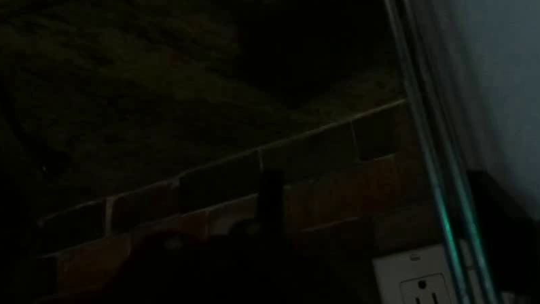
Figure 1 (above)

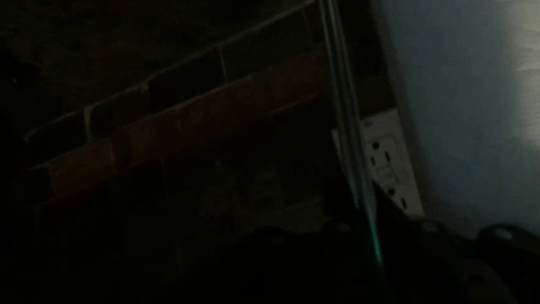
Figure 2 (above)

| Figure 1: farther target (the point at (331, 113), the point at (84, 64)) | the point at (331, 113) |
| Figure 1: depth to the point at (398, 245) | 40.1 cm |
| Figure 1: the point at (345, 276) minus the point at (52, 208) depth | -16.7 cm |
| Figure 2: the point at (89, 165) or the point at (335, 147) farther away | the point at (89, 165) |
